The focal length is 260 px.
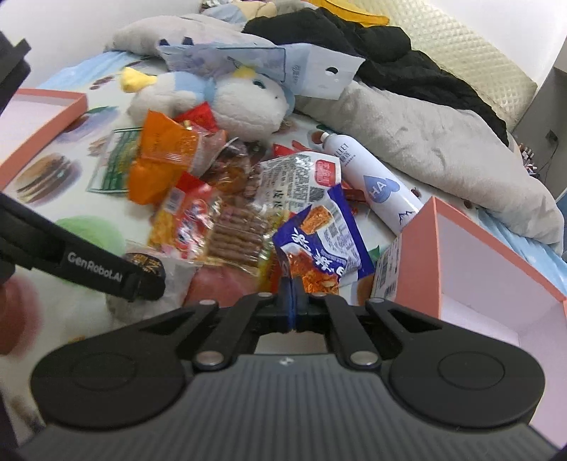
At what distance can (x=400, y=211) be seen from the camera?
324mm

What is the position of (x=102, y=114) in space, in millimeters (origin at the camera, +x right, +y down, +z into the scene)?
(-320, -181, 345)

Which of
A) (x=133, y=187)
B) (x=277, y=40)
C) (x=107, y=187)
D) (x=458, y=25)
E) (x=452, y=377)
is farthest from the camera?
(x=458, y=25)

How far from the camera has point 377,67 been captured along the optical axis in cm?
53.8

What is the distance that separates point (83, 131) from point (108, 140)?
6.6 cm

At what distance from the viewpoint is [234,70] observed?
0.33 m

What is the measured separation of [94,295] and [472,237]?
1.292ft

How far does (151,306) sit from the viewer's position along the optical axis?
0.587ft

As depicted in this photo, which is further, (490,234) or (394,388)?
(490,234)

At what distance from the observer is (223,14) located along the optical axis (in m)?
0.85

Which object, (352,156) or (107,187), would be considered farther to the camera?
(352,156)

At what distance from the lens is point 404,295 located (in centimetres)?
20.0

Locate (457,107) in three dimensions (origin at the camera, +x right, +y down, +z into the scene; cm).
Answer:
(49.5, -32.7, 60.3)

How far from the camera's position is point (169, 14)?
106.0 centimetres

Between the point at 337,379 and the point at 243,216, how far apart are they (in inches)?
8.86

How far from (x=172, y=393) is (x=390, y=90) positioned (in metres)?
0.69

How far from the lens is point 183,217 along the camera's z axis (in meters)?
0.24

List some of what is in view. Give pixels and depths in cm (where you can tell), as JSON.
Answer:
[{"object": "open pink box", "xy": [478, 255], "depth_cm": 25.3}, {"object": "plush toy", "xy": [227, 96], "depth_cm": 31.0}, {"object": "blue snack packet", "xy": [319, 241]}, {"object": "black garment", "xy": [372, 53], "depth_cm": 58.3}, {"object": "white spray can", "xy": [372, 181], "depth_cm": 34.5}, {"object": "grey cloth", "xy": [425, 142], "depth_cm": 46.8}]
